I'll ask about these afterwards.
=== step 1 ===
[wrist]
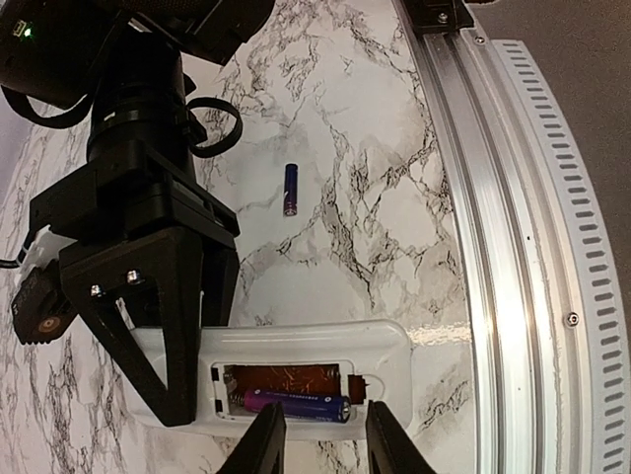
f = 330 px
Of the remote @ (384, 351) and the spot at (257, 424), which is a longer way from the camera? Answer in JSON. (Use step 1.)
{"result": "remote @ (384, 351)"}
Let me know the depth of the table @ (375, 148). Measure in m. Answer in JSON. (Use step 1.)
{"result_m": 0.261}
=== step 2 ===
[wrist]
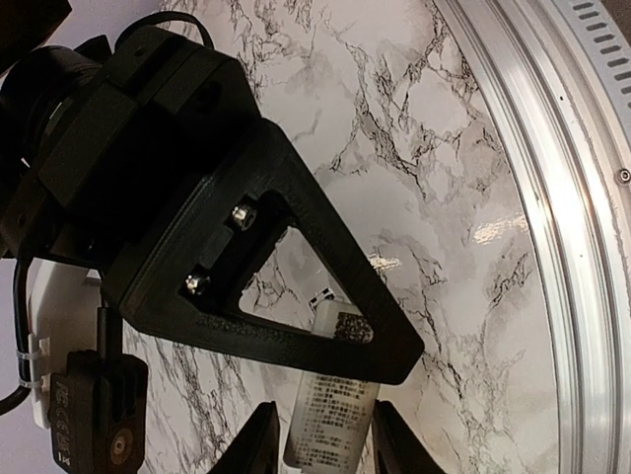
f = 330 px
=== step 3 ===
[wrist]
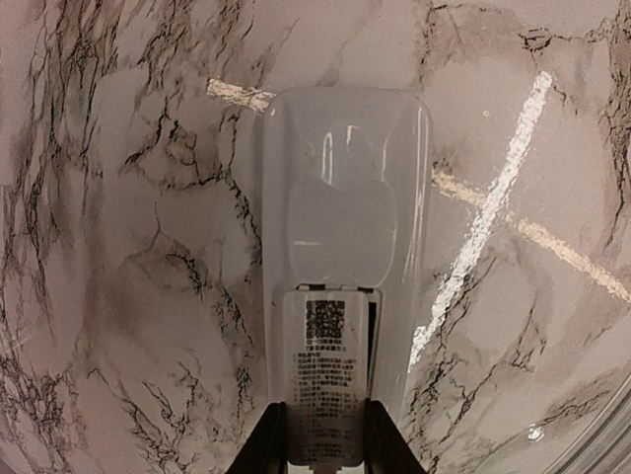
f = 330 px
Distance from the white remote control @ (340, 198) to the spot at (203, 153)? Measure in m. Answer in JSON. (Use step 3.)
{"result_m": 0.054}
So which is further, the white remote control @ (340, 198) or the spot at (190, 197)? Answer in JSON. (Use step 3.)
{"result": "spot at (190, 197)"}
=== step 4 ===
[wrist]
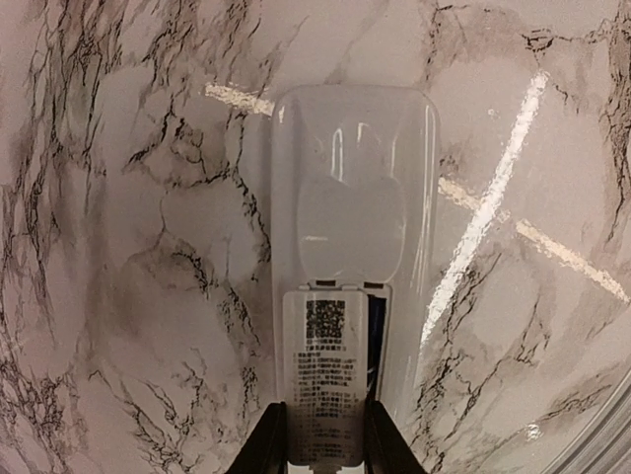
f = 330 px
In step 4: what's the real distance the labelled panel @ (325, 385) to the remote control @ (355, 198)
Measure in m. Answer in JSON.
{"result_m": 0.054}
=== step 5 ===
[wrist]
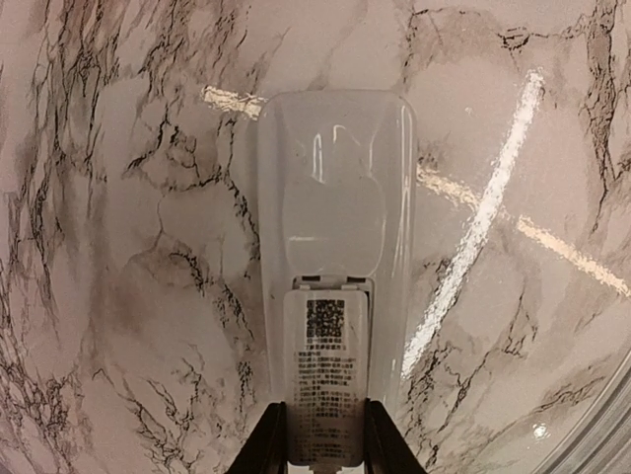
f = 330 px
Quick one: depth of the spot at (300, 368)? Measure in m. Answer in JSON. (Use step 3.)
{"result_m": 0.090}
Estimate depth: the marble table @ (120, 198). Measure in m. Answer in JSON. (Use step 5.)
{"result_m": 0.124}
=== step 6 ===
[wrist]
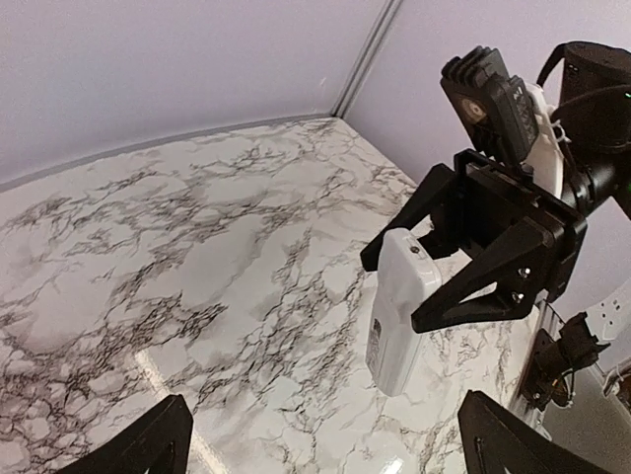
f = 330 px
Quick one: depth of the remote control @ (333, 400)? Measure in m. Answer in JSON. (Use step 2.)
{"result_m": 0.087}
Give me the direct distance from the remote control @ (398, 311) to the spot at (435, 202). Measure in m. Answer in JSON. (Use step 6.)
{"result_m": 0.070}
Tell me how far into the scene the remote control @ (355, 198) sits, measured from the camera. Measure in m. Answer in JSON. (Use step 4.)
{"result_m": 0.092}
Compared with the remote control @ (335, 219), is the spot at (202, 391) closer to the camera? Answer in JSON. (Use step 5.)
{"result": false}
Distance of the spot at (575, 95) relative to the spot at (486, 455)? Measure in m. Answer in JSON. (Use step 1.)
{"result_m": 0.317}
